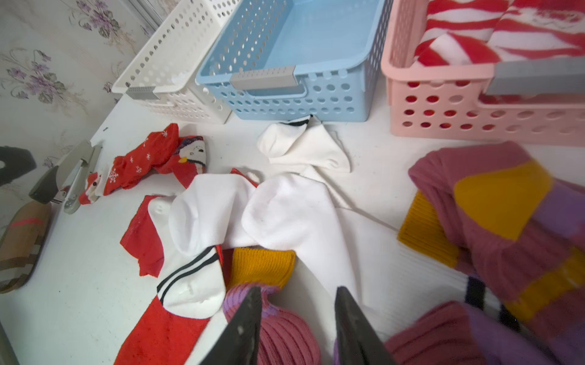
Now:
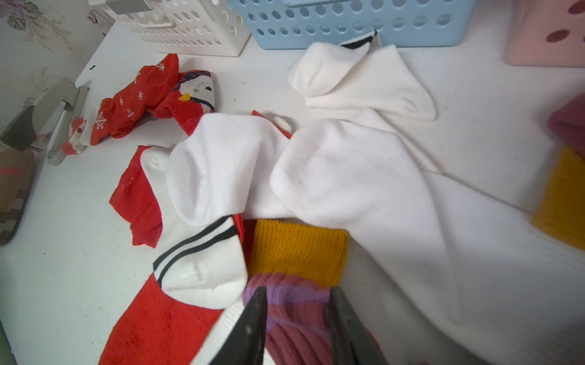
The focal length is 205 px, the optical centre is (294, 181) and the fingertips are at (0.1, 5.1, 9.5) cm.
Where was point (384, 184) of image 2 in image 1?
[313, 218]
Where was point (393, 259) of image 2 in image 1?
[320, 269]
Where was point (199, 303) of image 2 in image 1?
[191, 315]
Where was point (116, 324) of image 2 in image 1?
[124, 341]
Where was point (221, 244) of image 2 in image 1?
[207, 267]
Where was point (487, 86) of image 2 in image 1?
[381, 149]
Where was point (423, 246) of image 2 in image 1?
[337, 259]
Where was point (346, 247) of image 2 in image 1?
[292, 262]
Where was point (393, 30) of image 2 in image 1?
[323, 113]
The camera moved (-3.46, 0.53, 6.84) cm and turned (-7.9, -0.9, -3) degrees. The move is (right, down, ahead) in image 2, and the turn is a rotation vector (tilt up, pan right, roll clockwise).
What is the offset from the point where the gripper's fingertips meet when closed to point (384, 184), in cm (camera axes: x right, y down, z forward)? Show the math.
Same point in image 1: (313, 218)
Lens distortion: small
Without the rotation = (313, 218) rotated by (7.9, 0.9, 3) degrees = (315, 190)
Disparity in x = 315 - 384 = -69 px
Pixels from centre = 315 - 294 = 21 px
Depth = (focal length * move right - pixels from centre * move ahead) / disparity = (205 * (-3.46) - 21 * 6.84) / (-69) = (-709.3 - 143.64) / (-69) = -852.94 / (-69) = 12.4 cm
Right of the camera = (x - centre x) * depth / focal length = (384 - 294) * 12.4 / 205 = 5.4 cm
Down from the camera = (y - centre y) * depth / focal length = (184 - 181) * 12.4 / 205 = 0.2 cm
From the fingertips = (right, down, depth) - fingertips = (5.4, 0.2, 12.4) - (0.1, 5.1, 9.5) = (5.3, -4.9, 2.9) cm
Would the fingertips close on that exact spot? no
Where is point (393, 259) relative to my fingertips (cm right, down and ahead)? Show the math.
Same point in image 1: (320, 269)
Lens distortion: small
Without the rotation = (320, 269) rotated by (7.9, 0.9, 3) degrees = (318, 239)
Disparity in x = 318 - 393 = -75 px
Pixels from centre = 318 - 294 = 24 px
Depth = (focal length * move right - pixels from centre * move ahead) / disparity = (205 * (-3.46) - 24 * 6.84) / (-75) = (-709.3 - 164.16) / (-75) = -873.46 / (-75) = 11.6 cm
Right of the camera ≈ 5.6 cm
Down from the camera ≈ 4.1 cm
From the fingertips = (right, down, depth) - fingertips = (5.6, 4.1, 11.6) - (0.1, 5.1, 9.5) = (5.5, -1.0, 2.1) cm
Would the fingertips close on that exact spot? no
